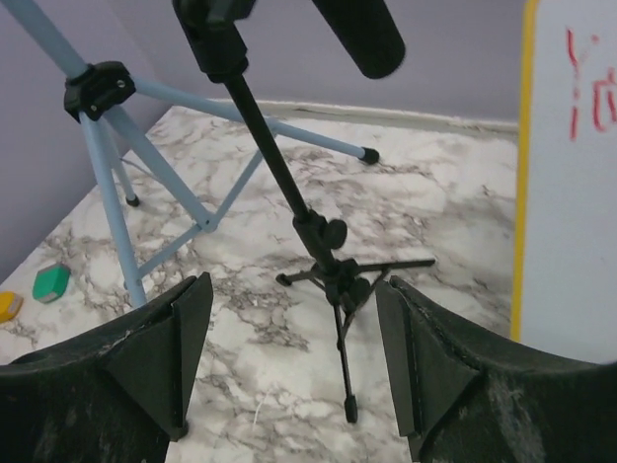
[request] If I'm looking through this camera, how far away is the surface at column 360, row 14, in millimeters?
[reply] ~242 mm.
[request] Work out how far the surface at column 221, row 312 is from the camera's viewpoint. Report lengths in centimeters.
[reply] ~44.6 cm.
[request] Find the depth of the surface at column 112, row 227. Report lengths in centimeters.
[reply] ~33.3 cm.
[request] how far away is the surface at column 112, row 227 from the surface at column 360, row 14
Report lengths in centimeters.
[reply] ~25.9 cm.
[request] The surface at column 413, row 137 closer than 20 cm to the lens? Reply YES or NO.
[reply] NO.
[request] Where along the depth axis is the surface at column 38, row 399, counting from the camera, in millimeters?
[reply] ~55 mm.
